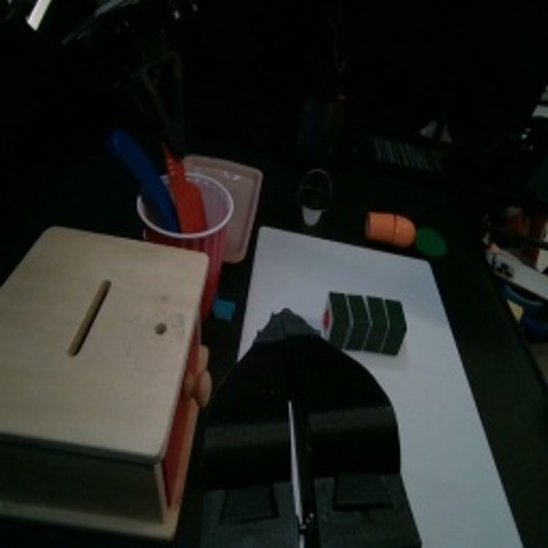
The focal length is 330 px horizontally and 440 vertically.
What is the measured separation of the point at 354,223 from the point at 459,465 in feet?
1.126

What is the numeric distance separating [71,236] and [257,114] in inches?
22.28

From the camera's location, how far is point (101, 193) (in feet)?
1.803

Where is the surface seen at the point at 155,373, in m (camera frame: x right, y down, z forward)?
(-0.084, 0.052, 0.230)

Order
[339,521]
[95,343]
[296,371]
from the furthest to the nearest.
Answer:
[95,343] → [296,371] → [339,521]

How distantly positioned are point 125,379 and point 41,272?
11.9 cm

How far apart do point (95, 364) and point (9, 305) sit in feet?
0.281

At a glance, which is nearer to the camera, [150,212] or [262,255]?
[150,212]

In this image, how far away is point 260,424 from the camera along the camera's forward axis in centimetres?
8.1

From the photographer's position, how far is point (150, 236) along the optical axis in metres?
0.347

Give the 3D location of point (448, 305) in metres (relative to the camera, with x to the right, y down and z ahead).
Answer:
(0.260, 0.034, 0.493)

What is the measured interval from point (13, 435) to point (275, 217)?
0.433 metres

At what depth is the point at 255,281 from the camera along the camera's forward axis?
46.8cm

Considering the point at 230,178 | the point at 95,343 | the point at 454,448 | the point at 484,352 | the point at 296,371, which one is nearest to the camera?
the point at 296,371

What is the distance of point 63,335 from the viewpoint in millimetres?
240

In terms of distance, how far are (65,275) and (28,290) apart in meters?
0.026

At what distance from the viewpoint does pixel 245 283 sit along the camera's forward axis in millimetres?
461

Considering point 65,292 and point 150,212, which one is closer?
point 65,292

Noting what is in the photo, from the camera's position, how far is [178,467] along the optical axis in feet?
0.238

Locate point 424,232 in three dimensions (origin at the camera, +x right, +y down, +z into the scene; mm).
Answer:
(274, -59, 604)

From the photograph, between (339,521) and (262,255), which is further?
(262,255)

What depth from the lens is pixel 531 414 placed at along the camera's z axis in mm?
389

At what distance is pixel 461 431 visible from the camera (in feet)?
1.183
